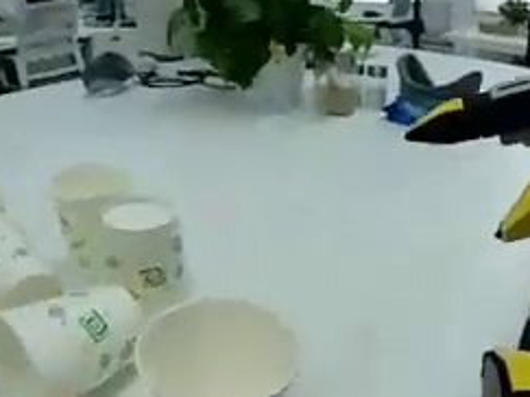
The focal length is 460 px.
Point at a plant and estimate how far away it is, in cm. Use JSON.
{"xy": [241, 18], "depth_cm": 78.4}
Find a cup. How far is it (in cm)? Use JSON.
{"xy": [217, 358], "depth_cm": 20.6}
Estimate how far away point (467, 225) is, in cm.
43.4
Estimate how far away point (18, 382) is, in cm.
23.0
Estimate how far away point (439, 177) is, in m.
0.555
